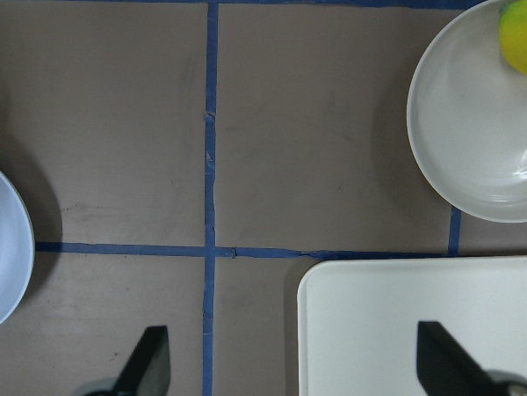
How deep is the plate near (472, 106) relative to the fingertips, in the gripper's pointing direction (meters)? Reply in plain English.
The gripper's remaining advance to be level with the plate near (472, 106) is 0.232m.
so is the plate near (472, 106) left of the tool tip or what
No
